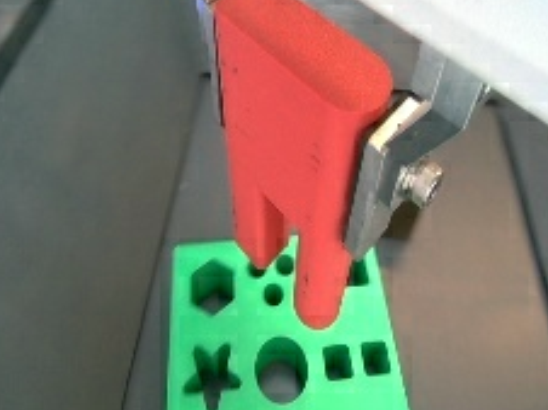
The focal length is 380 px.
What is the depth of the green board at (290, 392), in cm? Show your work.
Actual span ≈ 22.7 cm
Opposite edges: (169, 396), (404, 390)
Span in pixels = √((404 − 169)² + (396 − 390)²) = 235 px
Depth = focal length × actual span ÷ span in pixels = 380 × 22.7 ÷ 235 = 36.7 cm
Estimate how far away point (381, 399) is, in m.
0.364
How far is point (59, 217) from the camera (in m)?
0.394
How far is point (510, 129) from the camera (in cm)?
59.2
